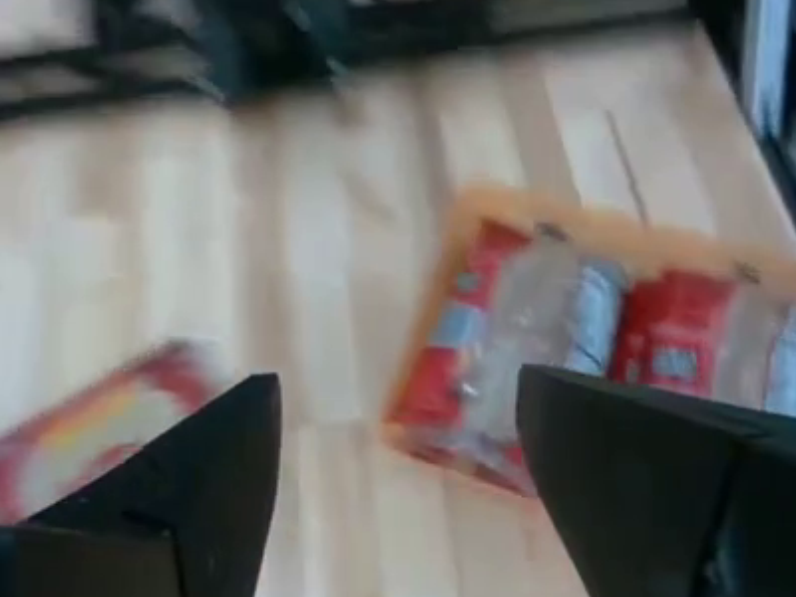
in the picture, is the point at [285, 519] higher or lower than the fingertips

Lower

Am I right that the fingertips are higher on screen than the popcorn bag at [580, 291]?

Nope

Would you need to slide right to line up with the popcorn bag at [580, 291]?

Yep

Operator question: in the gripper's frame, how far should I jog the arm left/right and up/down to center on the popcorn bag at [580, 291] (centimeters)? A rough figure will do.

right: 14 / down: 9

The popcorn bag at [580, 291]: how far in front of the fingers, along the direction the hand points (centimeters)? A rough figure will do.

28

